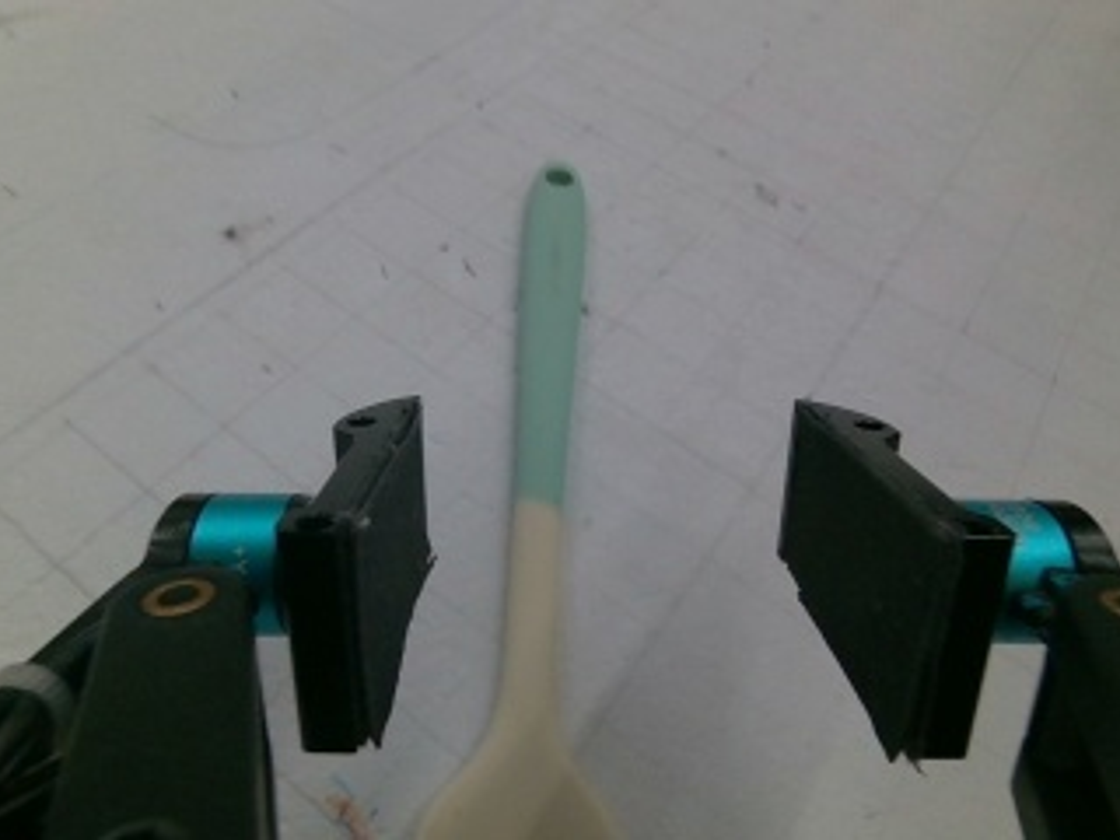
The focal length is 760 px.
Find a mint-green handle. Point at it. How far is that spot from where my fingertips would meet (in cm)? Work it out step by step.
Where the fingertips would meet: pixel (601, 462), depth ≈ 11.2 cm
Mint-green handle: pixel (551, 295), depth ≈ 18.6 cm
Forward = object depth − fingertip depth = 18.6 − 11.2 = 7.4 cm
Right of the fingertips ≈ -0.5 cm
Down from the fingertips ≈ -3.6 cm
Distance = √(forward² + right² + down²) = √(7.4² + (-0.5)² + (-3.6)²) = 8.2 cm
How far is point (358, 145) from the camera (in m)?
0.212
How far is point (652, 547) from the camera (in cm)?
15.2
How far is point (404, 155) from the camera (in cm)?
21.1
